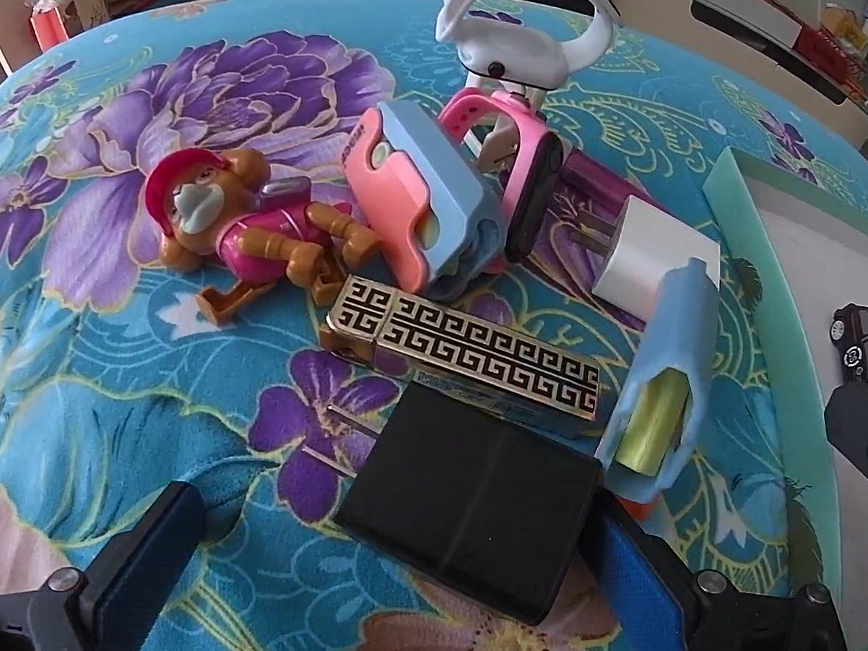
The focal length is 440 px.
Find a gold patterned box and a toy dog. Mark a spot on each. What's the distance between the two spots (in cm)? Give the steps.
Gold patterned box: at (470, 352), depth ≈ 11.9 cm
Toy dog: at (232, 222), depth ≈ 12.7 cm
Gap across the image ≈ 8.1 cm
Depth gap = 12.7 - 11.9 = 0.8 cm
Total distance = √(gap across the image² + depth gap²) = √(8.1² + 0.8²) = 8.1 cm
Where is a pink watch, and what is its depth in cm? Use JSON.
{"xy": [521, 165], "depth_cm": 12.3}
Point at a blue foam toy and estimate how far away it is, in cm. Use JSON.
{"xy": [657, 411], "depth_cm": 9.0}
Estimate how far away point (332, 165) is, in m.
0.170
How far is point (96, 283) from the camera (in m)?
0.144
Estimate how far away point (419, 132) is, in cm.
12.8
